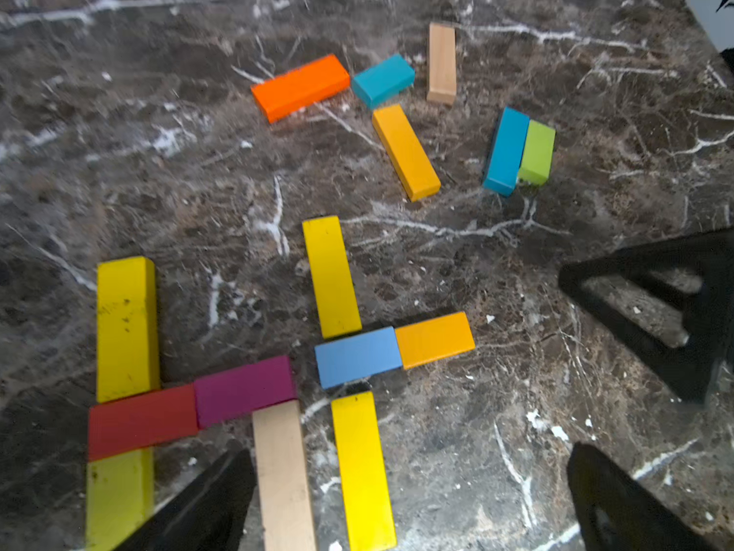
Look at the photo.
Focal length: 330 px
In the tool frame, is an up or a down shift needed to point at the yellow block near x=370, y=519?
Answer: down
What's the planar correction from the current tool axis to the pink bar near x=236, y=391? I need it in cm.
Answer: 11.4 left, 7.8 down
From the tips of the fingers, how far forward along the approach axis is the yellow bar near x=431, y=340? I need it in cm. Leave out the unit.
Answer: 14.3
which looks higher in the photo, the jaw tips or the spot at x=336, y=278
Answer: the spot at x=336, y=278
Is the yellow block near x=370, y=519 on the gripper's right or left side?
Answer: left
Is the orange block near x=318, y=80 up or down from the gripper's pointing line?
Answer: up
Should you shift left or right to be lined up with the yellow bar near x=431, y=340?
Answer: right
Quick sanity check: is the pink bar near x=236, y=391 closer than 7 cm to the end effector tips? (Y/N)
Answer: N
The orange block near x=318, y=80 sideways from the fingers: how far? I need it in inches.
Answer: 3.3 left
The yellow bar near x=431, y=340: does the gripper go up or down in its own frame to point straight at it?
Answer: down
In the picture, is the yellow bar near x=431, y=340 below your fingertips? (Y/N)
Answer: N
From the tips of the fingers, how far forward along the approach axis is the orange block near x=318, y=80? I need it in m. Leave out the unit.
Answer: 0.297
